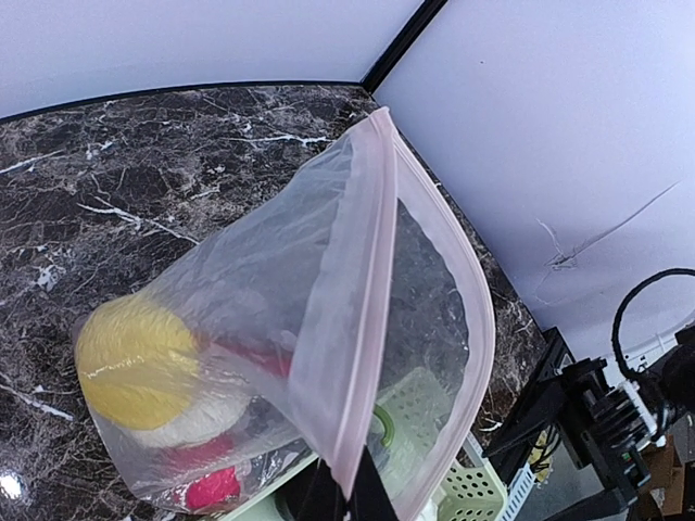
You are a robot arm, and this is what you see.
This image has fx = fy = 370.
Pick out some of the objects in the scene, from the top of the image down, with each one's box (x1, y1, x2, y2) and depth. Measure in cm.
pink object: [166, 433, 233, 469], 22.7 cm
pink object: [185, 467, 241, 511], 24.1 cm

